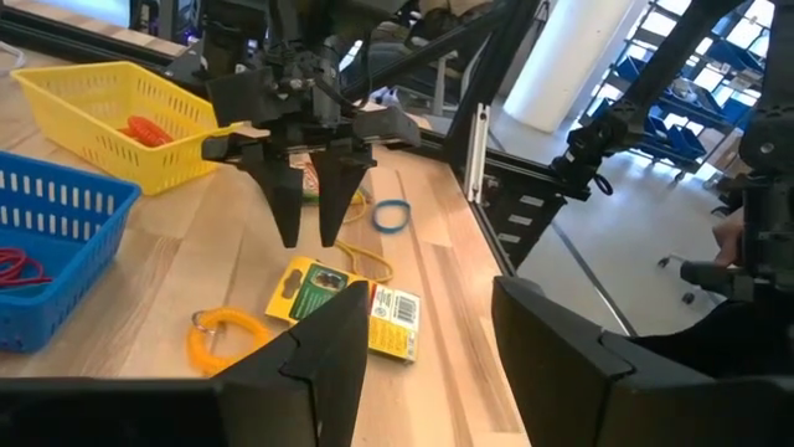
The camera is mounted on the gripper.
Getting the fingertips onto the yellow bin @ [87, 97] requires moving 319 mm left, 42 mm up and 314 mm forward.
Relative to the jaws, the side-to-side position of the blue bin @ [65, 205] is 239 mm left.
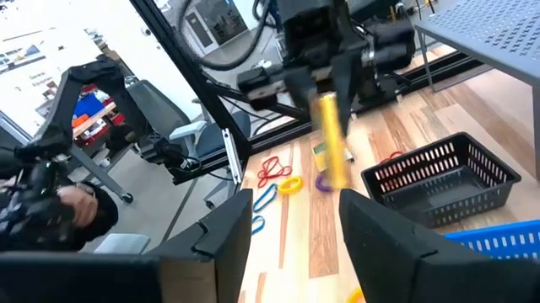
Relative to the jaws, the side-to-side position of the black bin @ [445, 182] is 244 mm right.
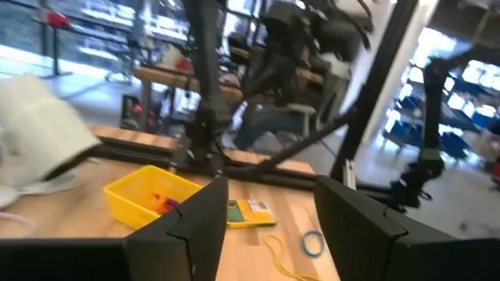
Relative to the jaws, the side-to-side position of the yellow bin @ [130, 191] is 219 mm left.
